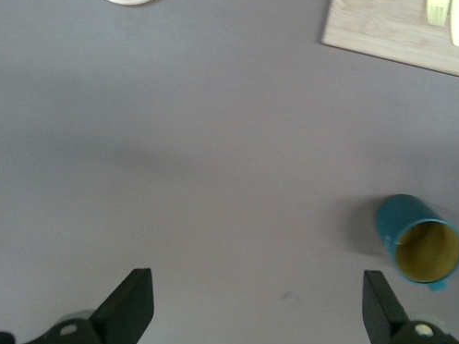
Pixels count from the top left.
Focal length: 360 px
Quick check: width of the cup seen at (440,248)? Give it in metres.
Something like 0.079m.
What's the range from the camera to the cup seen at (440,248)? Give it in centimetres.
About 44.3cm from the camera.
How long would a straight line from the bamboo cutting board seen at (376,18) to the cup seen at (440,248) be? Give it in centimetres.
Close to 29.3cm.
